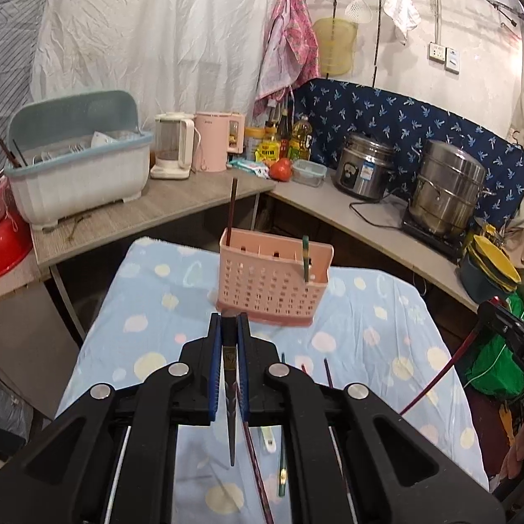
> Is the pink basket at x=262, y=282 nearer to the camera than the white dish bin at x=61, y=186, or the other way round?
The pink basket.
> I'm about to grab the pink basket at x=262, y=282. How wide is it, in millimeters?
180 mm.
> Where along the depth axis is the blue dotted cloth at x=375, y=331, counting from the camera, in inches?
17.5 in.
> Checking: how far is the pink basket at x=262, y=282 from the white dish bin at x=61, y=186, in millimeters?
500 mm.
